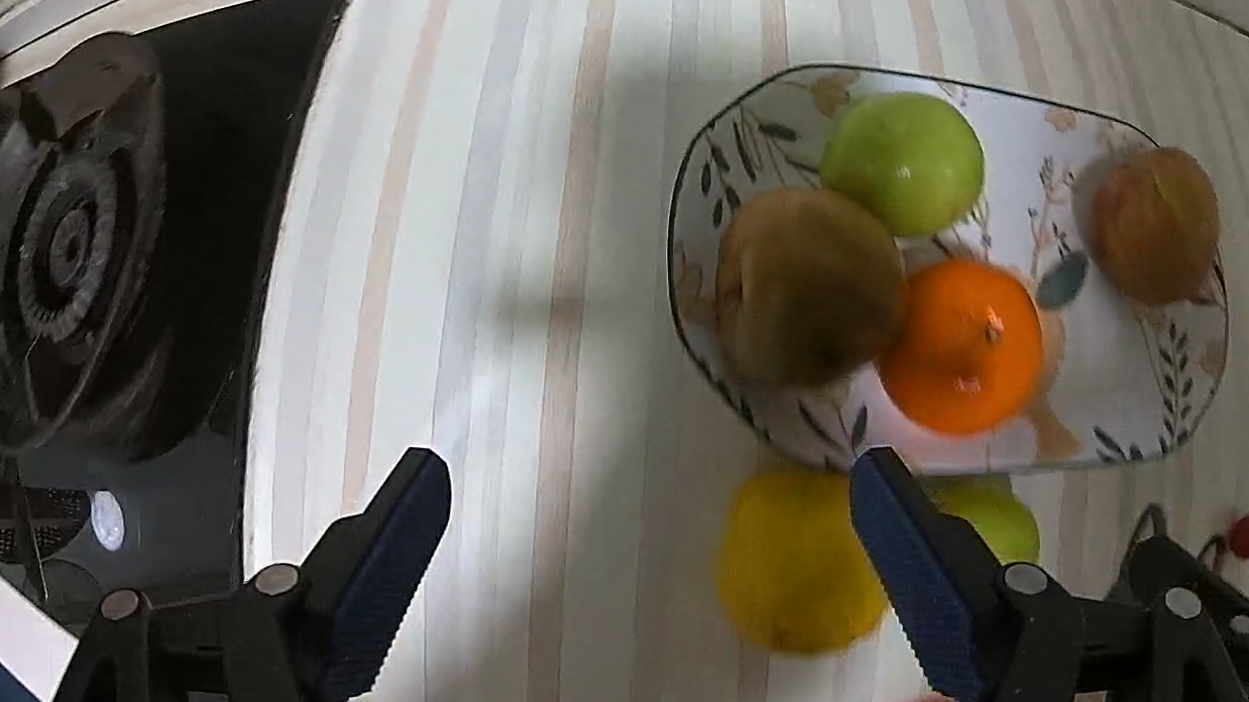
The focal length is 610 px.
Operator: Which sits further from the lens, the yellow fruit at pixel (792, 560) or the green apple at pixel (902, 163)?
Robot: green apple
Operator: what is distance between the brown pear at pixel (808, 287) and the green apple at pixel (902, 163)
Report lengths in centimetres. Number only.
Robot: 6.3
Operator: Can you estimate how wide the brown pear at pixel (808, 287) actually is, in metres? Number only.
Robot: 0.060
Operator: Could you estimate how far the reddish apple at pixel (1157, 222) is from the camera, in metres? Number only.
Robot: 0.176
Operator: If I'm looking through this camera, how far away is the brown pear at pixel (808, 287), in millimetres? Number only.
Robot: 164
